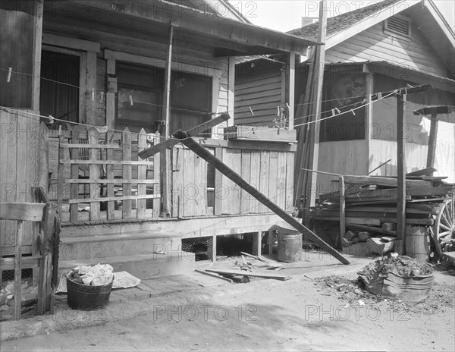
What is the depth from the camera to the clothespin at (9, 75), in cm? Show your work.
Opposite edges: (10, 67), (7, 82)
Physical size across the line of sight: about 21.2 cm
Size in pixels = sqrt((10 - 7)^2 + (82 - 67)^2) = 15 px
Focal length: about 440 px
Distance from the camera = focal length * physical size / size in pixels = 440 * 21.2 / 15 = 621.9 cm
